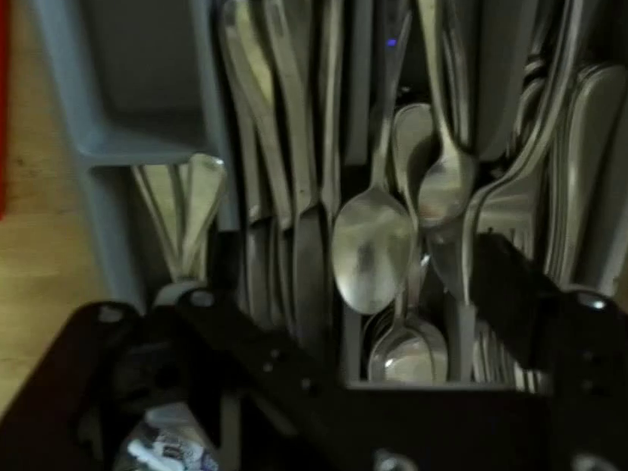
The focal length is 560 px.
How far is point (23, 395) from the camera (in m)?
0.091
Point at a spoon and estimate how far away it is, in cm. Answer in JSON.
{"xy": [375, 225], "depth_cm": 27.8}
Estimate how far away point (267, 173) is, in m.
0.264
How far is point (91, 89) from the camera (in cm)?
26.4
